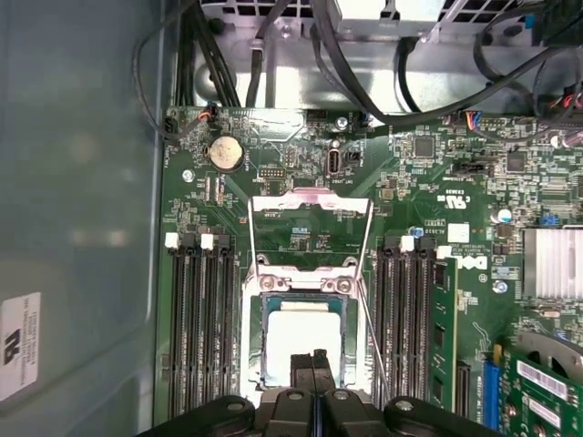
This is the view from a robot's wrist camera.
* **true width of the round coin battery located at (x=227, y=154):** 2.2 cm
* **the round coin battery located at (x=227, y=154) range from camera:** 21.9 cm
